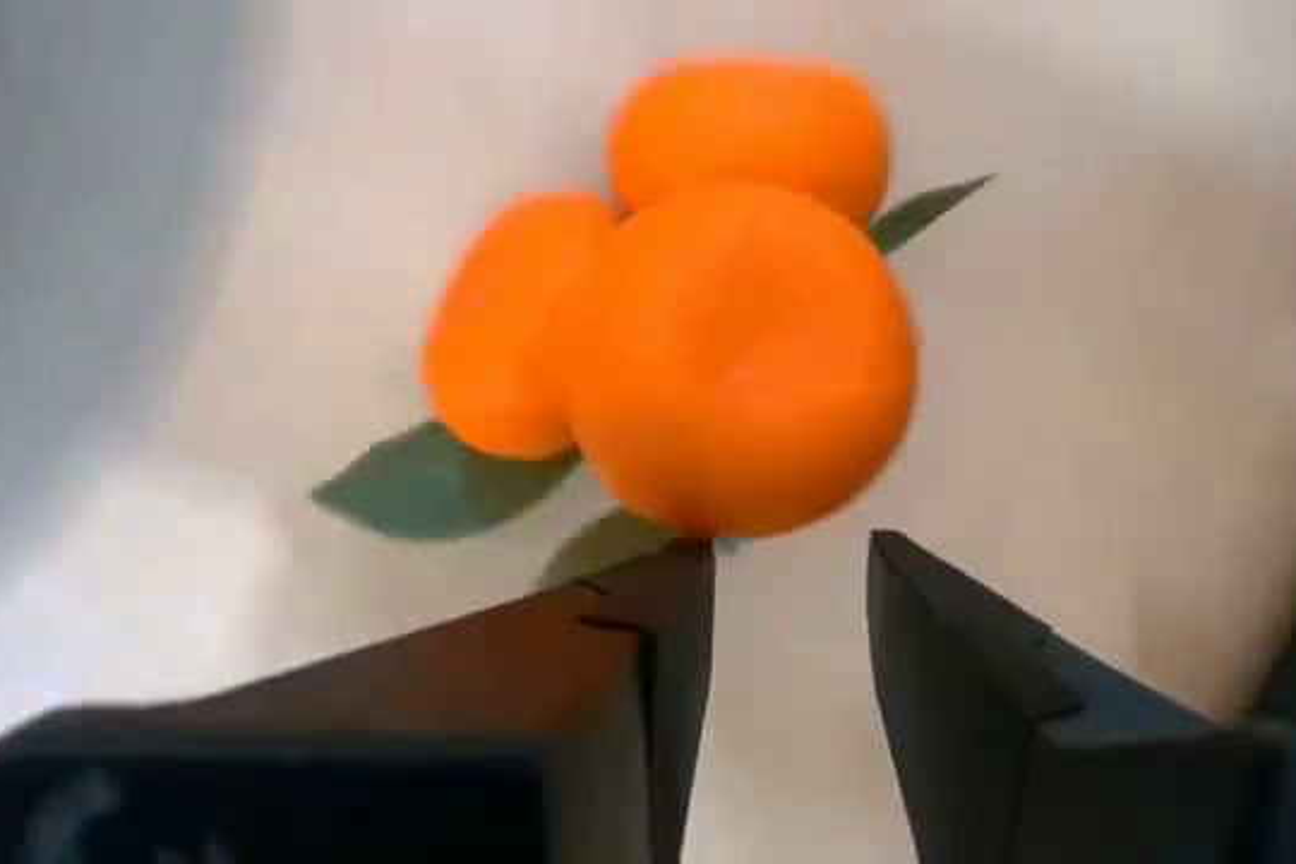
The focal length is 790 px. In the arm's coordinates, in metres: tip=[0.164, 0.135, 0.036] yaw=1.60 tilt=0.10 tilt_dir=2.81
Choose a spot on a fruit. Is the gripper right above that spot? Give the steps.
Fruit: pixel (776, 121)
Going straight down, the gripper lands at: (754, 457)
Error right in the picture ≈ 0.000 m
Error up in the picture ≈ 0.060 m
Picture right, in the arm's axes = (cos(yaw), sin(yaw)) = (cos(1.60), sin(1.60)) = (-0.029, 1.000)
Picture up, in the arm's axes = (-sin(yaw), cos(yaw)) = (-1.000, -0.029)
Move = error right * picture right + error up * picture up = 0.000 * (-0.029, 1.000) + 0.060 * (-1.000, -0.029) = (-0.060, -0.002) m
Goal = tip + move = (0.164, 0.135) + (-0.060, -0.002) = (0.104, 0.133) m
Distance to move = sqrt((-0.060)^2 + (-0.002)^2) = 0.060 m
Lined up (within 0.02 m)? 0.060 >= 0.02, so no
